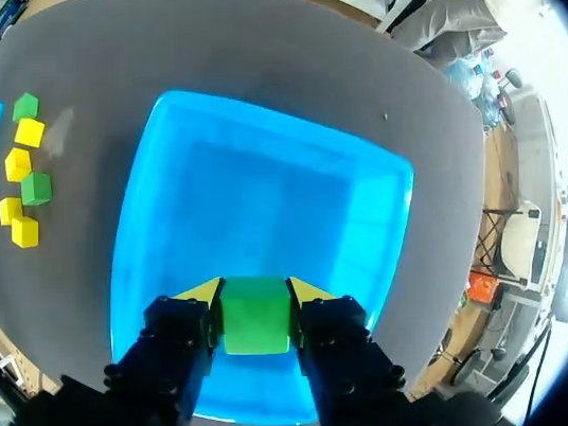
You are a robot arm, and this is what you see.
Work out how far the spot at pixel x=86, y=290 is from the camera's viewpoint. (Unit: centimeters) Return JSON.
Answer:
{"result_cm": 15.7}
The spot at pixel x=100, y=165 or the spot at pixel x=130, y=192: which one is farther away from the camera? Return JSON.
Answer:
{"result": "spot at pixel x=100, y=165"}
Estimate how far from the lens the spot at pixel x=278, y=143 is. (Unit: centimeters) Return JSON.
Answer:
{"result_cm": 14.2}
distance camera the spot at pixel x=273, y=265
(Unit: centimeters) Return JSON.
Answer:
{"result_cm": 18.8}
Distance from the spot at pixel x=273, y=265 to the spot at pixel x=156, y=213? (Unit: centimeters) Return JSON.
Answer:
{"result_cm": 10.6}
